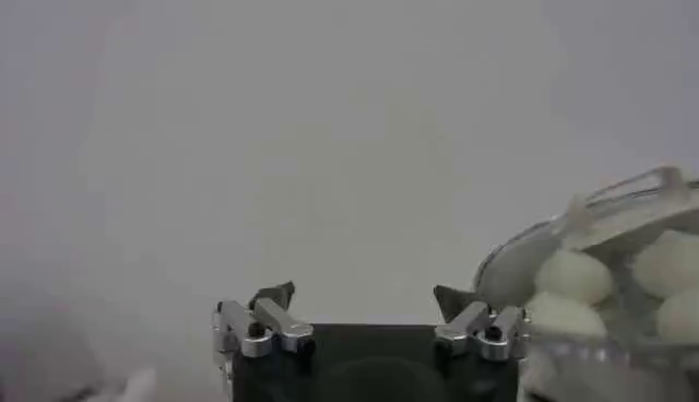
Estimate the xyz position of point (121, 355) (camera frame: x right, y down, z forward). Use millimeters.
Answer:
(-346, 236, 549)

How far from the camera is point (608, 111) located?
1.802ft

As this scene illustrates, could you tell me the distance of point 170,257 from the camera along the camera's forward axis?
54.5 cm

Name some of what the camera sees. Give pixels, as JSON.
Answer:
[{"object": "lidded steamer", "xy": [612, 295]}]

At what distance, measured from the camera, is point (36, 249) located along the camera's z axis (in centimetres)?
53.6

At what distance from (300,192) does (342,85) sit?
0.557 feet

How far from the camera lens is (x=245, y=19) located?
0.517 m

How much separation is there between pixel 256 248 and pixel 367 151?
0.733ft

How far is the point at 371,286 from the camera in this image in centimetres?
55.5

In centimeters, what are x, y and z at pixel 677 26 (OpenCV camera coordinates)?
(50.8, -26.8, 55.3)

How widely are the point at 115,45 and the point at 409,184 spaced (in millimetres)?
472

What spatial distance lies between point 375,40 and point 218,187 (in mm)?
317

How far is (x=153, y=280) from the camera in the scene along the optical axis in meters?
0.547

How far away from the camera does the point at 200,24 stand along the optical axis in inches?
20.35

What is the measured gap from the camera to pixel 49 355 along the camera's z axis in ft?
1.784
